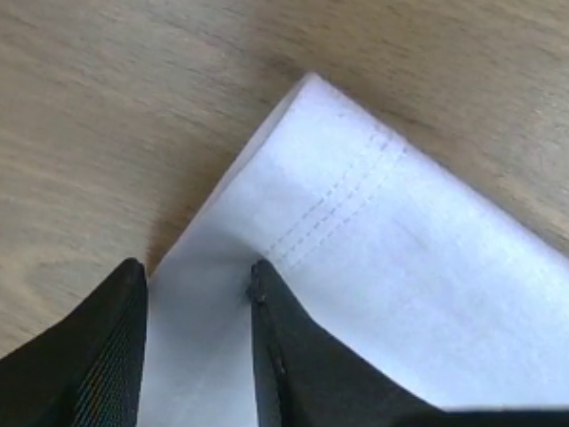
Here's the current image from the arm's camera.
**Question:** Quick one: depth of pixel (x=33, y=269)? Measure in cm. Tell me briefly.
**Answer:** Estimated at 15.8 cm.

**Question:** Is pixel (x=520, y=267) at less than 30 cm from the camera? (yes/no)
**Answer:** Yes

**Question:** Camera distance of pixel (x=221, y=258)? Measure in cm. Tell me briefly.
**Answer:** It's roughly 15.1 cm from the lens.

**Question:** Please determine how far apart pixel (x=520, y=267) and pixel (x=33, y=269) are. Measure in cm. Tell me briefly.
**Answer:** That's roughly 10.0 cm.

